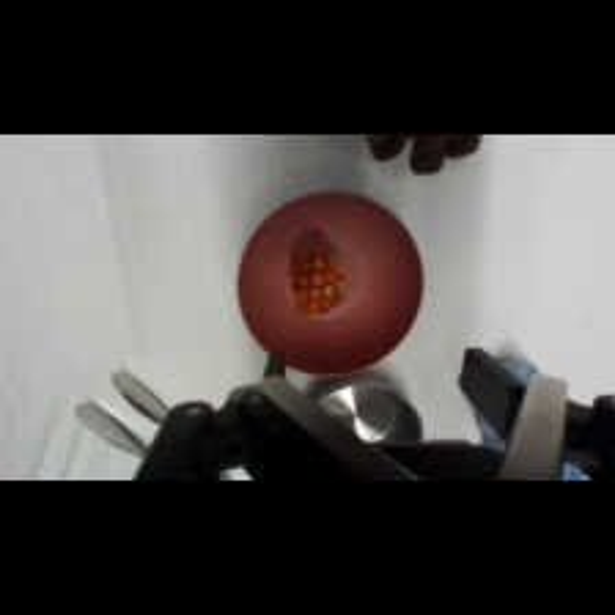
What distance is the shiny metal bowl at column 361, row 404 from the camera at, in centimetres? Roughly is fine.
Around 40 cm.

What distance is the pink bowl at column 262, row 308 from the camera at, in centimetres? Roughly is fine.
Around 34 cm.

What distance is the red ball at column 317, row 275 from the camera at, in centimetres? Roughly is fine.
Around 35 cm.

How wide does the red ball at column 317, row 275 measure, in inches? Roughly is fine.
I'd say 2 in.

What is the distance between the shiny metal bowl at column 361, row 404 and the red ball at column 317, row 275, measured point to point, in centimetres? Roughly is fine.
Straight line: 17 cm.

